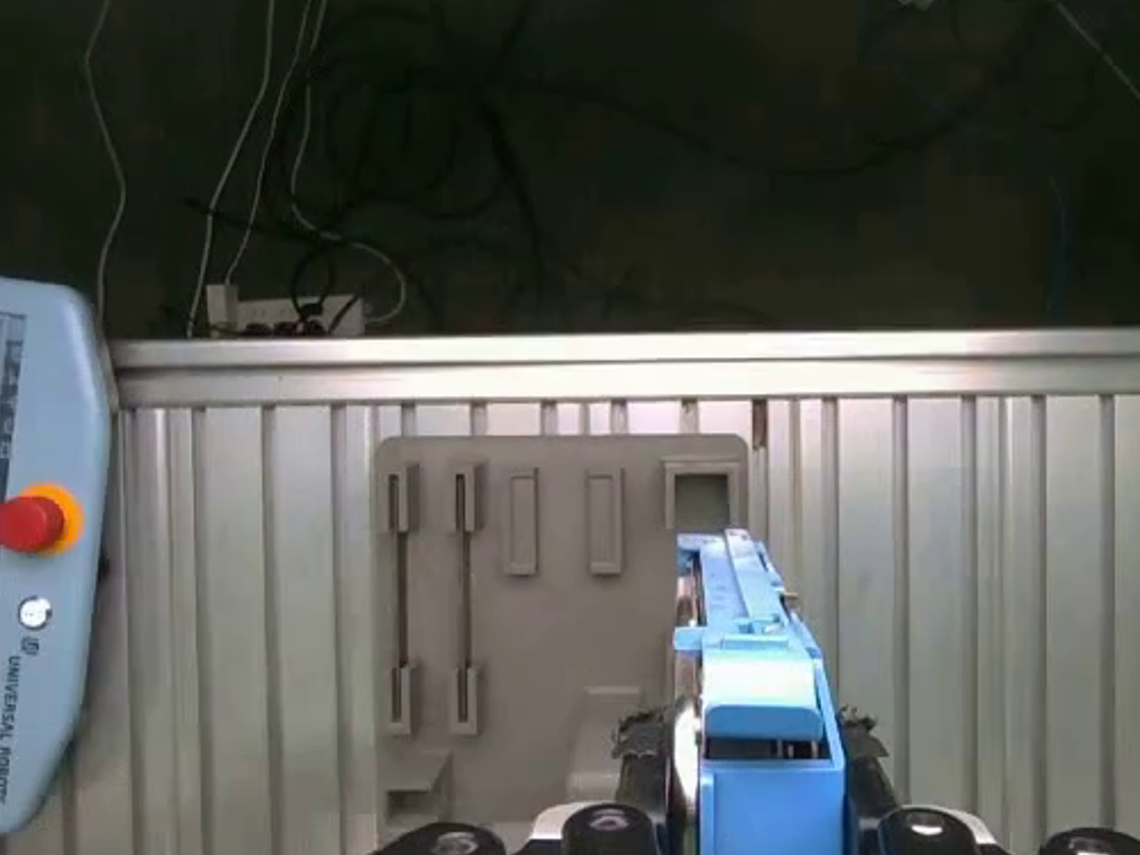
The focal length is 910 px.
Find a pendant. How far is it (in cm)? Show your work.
Pixel: (17, 623)
Endpoints: (28, 283), (28, 819)
Apparent span = 819 - 283 = 536 px
True span ~ 28.6 cm
Depth = focal length * true span / apparent span = 910 * 28.6 / 536 = 48.6 cm
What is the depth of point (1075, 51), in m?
1.351
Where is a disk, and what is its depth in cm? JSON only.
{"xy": [758, 712], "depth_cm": 13.3}
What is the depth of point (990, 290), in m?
1.361
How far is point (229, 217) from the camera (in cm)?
134.9
